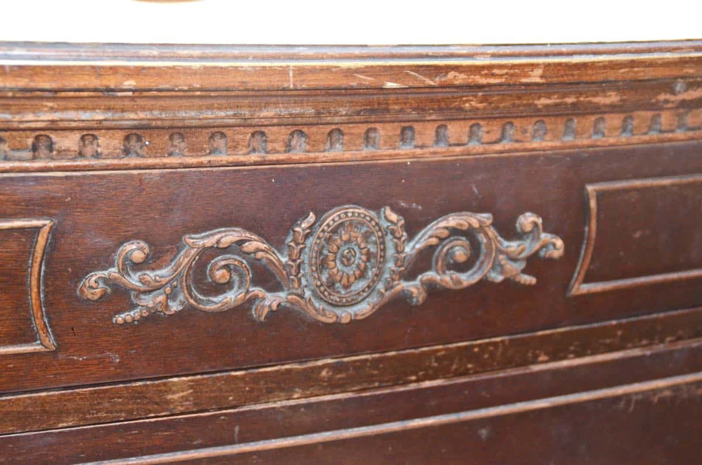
Prompt: longest dimension the carved floral medallion at (327, 265)
[inches] Reply in plain English.
Response: About 11.0 in, I think.

